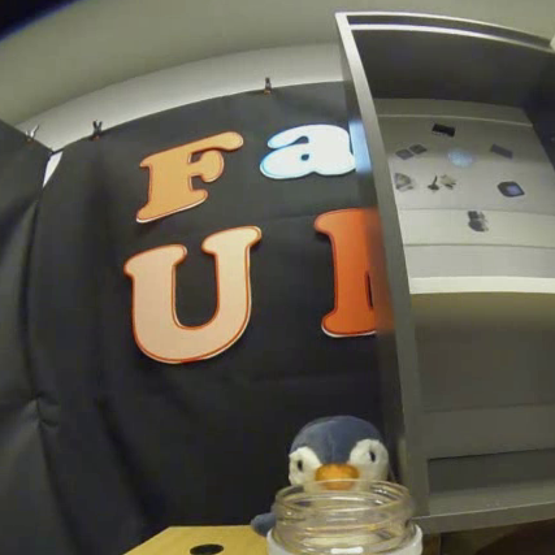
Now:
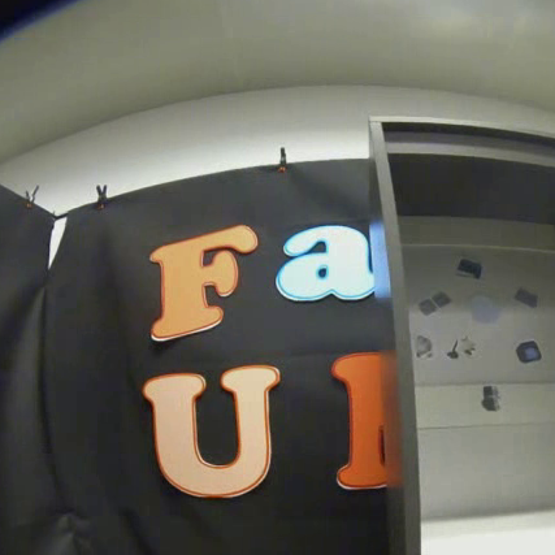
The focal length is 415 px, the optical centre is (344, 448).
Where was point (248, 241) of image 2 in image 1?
[234, 141]
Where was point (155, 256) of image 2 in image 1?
[145, 162]
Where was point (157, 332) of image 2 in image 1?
[142, 215]
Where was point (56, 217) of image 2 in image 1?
[54, 152]
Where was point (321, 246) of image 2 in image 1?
[304, 139]
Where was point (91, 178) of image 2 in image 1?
[89, 120]
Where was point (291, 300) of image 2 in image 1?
[274, 179]
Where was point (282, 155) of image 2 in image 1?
[267, 82]
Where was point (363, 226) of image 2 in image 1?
[343, 123]
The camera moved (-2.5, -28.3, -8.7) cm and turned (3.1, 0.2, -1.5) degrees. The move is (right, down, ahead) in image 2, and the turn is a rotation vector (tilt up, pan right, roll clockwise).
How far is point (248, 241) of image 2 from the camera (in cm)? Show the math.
Same point in image 1: (234, 141)
Lens distortion: too large to triangulate
Depth ≈ 90.1 cm
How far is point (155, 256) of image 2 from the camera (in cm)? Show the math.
Same point in image 1: (145, 162)
Lens distortion: too large to triangulate
Depth ≈ 90.2 cm
